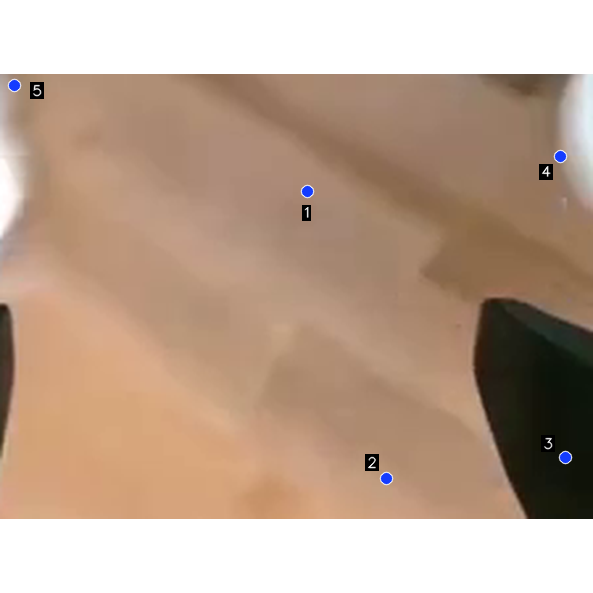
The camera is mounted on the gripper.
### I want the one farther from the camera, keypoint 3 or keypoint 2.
Keypoint 2.

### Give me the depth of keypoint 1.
25.6cm.

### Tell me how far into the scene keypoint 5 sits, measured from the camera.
26.3cm.

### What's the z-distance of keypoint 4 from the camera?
24.6cm.

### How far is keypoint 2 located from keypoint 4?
10.5cm.

